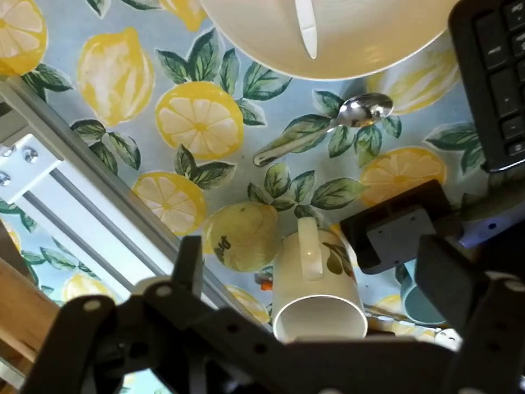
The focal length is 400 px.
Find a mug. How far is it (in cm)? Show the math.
Location: (318, 305)
Endpoints: (274, 280), (354, 277)
Span in the image = √((354 − 274)² + (280 − 277)²) = 80 px
True span ≈ 7.3 cm
Distance from the camera = focal length × true span / span in the image = 400 × 7.3 / 80 = 36.5 cm
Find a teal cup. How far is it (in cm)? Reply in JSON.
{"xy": [420, 310], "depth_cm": 42.9}
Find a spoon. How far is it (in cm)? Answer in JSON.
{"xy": [366, 108], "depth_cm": 32.4}
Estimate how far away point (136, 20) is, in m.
0.33
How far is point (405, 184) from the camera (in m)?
0.38
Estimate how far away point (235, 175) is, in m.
0.39
